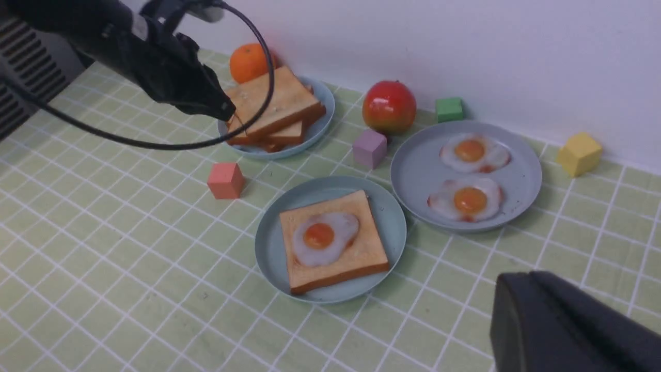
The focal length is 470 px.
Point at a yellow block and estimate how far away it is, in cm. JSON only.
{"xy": [579, 154], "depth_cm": 56.4}
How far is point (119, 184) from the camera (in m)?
0.71
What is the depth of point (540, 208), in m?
0.56
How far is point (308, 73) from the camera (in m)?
0.81
